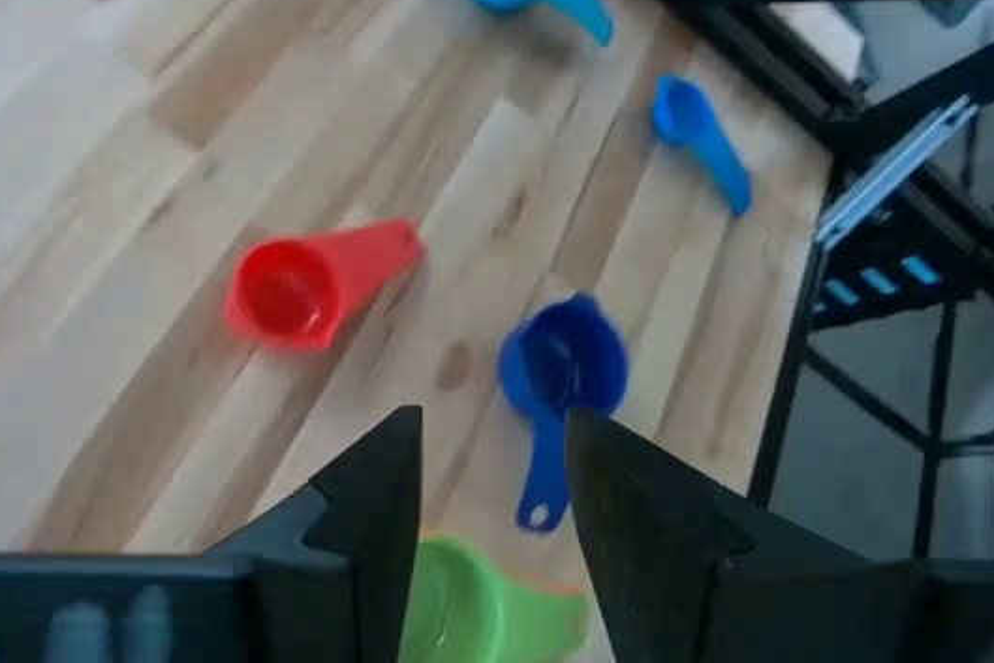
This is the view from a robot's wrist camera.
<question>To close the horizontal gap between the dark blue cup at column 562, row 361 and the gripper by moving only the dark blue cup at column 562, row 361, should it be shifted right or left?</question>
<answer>Left</answer>
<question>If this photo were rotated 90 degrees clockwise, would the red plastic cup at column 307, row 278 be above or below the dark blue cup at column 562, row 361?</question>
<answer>Above</answer>
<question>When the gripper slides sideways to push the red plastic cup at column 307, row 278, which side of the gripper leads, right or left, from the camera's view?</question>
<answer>Left</answer>
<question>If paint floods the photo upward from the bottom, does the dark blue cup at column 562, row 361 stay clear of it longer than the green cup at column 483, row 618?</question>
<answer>Yes</answer>
